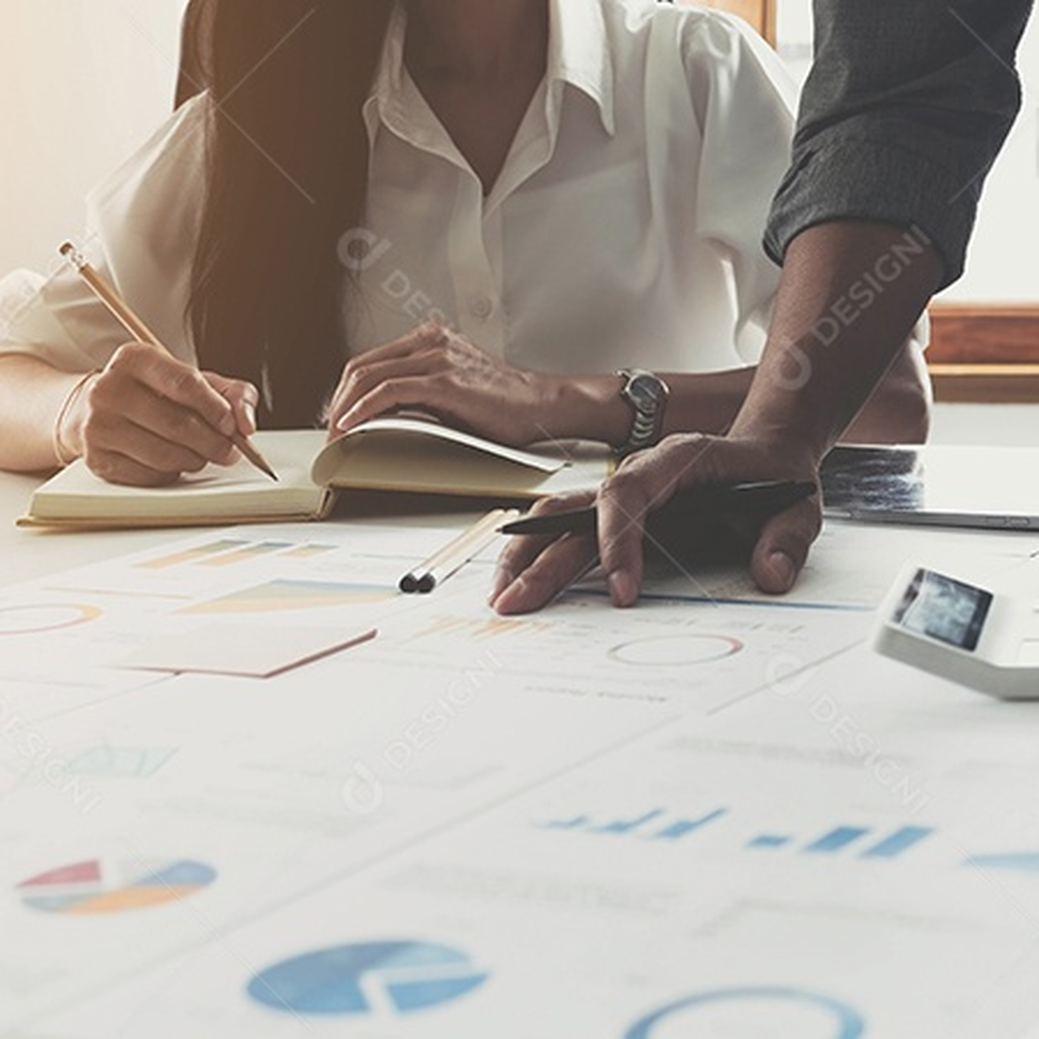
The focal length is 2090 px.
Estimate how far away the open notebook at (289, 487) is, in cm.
126.8
